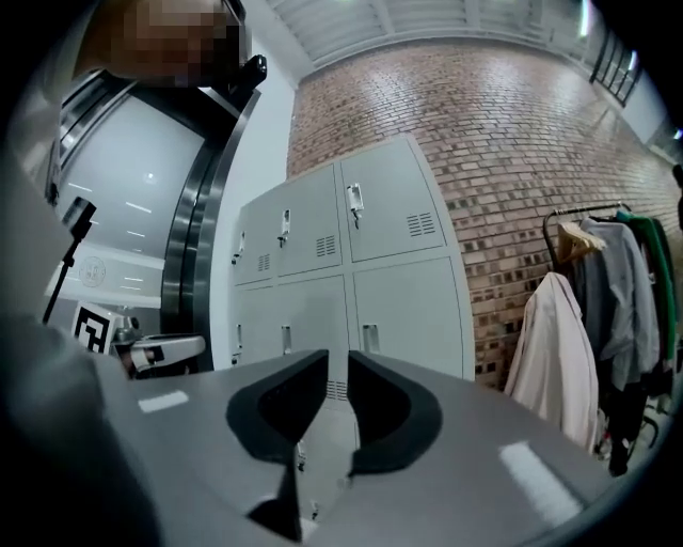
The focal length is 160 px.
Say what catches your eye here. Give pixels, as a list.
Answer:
- lockers [407,310]

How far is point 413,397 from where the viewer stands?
0.048 meters
